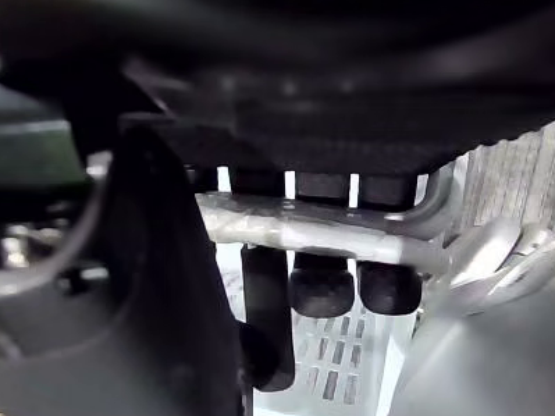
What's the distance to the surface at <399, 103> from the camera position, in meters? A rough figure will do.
The surface at <399, 103> sits about 0.05 m away.
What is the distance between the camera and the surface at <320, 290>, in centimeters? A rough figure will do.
The depth is 11 cm.
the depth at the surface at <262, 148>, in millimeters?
Its depth is about 67 mm.
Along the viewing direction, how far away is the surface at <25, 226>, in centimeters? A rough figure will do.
I'd estimate 5 cm.
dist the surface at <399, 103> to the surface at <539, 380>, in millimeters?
Around 106 mm, point to point.
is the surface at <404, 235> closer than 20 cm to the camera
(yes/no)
yes
